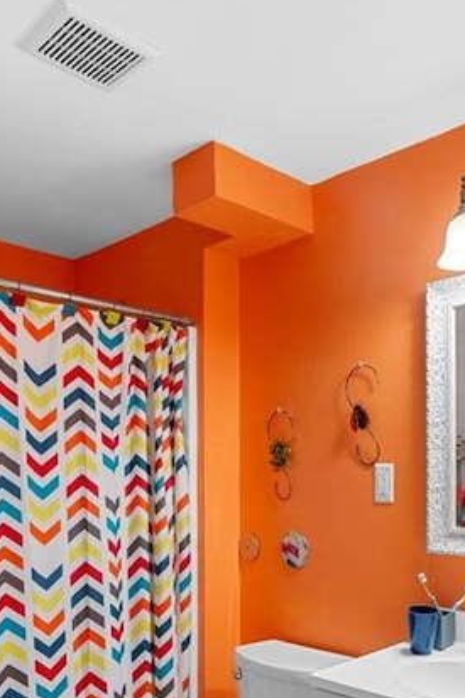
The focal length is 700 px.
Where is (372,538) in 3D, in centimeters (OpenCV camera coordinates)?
(44, 60, 210)

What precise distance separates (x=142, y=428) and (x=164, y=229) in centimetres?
85

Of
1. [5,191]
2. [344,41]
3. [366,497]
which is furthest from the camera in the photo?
[5,191]

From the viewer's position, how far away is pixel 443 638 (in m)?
1.74

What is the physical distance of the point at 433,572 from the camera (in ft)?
6.22

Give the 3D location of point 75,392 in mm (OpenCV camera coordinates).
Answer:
(-486, 161, 2310)

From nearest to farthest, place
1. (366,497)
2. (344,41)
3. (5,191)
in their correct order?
(344,41)
(366,497)
(5,191)

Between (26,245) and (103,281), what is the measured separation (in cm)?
34

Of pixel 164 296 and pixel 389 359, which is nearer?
pixel 389 359

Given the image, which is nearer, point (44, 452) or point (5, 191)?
point (44, 452)

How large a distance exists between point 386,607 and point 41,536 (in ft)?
3.53

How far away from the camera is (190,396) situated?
2611 millimetres

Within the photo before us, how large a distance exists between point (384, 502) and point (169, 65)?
4.24 feet

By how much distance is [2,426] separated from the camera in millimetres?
2147

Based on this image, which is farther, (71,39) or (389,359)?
(389,359)

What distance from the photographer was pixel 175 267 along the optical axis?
112 inches

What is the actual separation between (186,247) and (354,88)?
1.01 m

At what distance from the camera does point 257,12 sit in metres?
1.70

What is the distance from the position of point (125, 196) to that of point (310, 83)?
96 centimetres

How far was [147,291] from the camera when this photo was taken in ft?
9.78

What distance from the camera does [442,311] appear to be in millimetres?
1989

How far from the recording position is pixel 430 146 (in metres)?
2.15

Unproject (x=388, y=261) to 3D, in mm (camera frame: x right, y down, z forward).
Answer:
(484, -251, 2207)
